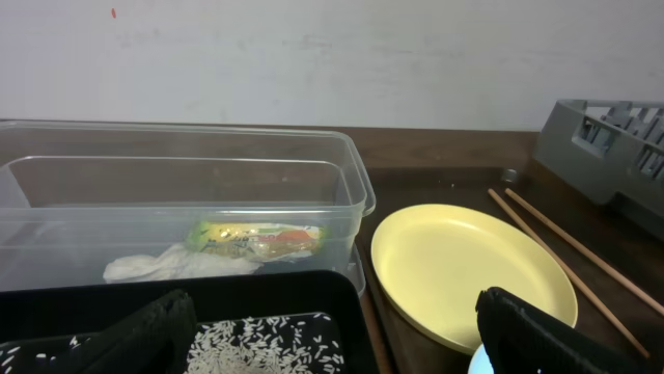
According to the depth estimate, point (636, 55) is 62.4 centimetres from the camera.
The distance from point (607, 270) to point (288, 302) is 33.1 centimetres.
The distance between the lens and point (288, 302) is 26.7 centimetres.
